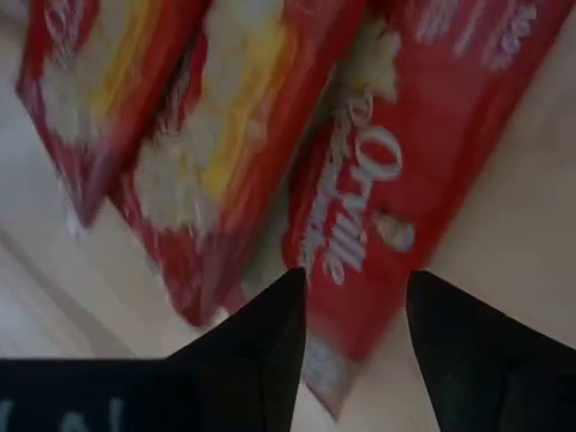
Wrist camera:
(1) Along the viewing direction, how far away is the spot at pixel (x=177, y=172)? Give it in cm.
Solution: 15.1 cm
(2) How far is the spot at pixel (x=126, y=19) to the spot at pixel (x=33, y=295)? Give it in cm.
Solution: 20.6 cm
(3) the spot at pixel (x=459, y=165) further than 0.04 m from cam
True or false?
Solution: true
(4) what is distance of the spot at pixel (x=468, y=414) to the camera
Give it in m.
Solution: 0.067 m
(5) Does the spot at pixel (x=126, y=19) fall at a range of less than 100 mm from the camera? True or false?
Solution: false
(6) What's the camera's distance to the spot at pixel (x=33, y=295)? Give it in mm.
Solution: 274 mm
